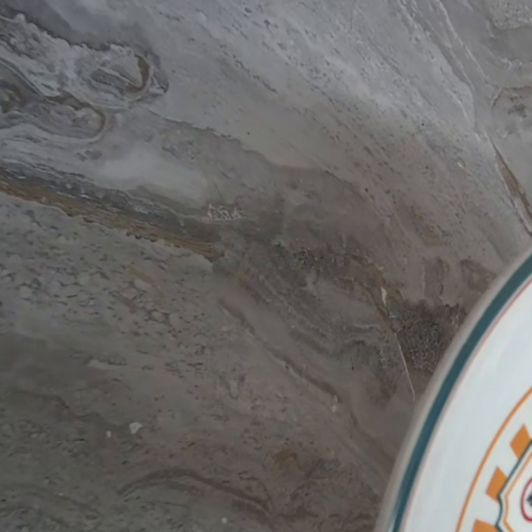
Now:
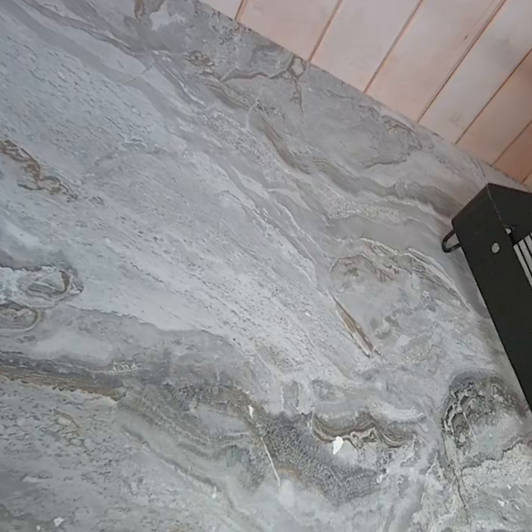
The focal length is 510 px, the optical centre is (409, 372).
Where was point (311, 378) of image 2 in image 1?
[460, 256]
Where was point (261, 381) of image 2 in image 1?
[398, 253]
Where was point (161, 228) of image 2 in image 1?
[275, 9]
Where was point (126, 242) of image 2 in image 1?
[227, 23]
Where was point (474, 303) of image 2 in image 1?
out of view
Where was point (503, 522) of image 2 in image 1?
out of view
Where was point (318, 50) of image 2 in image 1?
out of view
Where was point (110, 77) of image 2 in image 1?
out of view
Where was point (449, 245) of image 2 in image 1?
out of view
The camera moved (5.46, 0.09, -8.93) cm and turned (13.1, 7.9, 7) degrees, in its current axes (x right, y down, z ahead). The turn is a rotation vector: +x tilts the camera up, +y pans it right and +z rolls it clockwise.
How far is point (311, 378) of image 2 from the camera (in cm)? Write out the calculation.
Match in image 1: (460, 256)
Lens distortion: small, but non-square pixels can throw off triangulation
Depth by eye ≈ 35.3 cm
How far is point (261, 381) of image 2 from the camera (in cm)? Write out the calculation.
Match in image 1: (398, 253)
Lens distortion: small, but non-square pixels can throw off triangulation
Depth by eye ≈ 32.8 cm
